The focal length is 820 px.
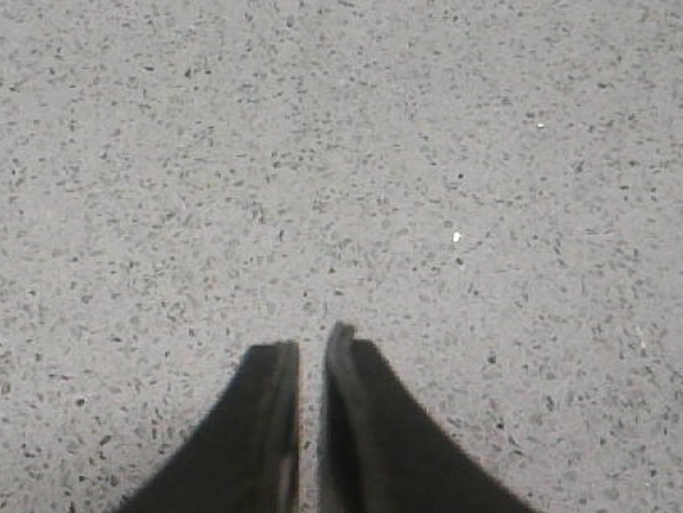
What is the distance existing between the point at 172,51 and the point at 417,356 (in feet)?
0.46

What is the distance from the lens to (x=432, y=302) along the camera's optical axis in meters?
0.26

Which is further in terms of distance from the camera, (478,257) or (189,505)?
(478,257)

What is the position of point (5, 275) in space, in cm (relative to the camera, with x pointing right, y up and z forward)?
(-10.2, -0.6, 24.8)

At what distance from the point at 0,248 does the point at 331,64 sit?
0.424 ft

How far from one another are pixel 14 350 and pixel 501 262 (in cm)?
15.0

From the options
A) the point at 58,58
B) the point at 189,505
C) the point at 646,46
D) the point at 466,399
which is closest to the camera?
the point at 189,505

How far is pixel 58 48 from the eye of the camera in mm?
289

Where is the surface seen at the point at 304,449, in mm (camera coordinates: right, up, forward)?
(-11, -54, 236)

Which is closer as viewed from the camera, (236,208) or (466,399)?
(466,399)

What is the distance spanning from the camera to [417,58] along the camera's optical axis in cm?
30.2

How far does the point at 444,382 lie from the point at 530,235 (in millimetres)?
59

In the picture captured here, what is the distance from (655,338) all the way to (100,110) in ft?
0.64

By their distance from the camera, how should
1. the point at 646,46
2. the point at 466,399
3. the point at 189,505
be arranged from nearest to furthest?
the point at 189,505 < the point at 466,399 < the point at 646,46

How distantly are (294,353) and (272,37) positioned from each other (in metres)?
0.21

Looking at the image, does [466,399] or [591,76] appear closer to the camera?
[466,399]

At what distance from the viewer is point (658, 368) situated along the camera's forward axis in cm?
25.5

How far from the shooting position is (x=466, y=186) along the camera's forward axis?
27.8 centimetres

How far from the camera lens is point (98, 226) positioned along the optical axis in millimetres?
258

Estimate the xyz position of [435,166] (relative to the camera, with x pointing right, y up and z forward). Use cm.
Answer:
(3.2, 3.1, 28.0)

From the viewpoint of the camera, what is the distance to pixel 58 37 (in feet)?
0.95

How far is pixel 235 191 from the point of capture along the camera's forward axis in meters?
0.27

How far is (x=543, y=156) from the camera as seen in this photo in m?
0.29
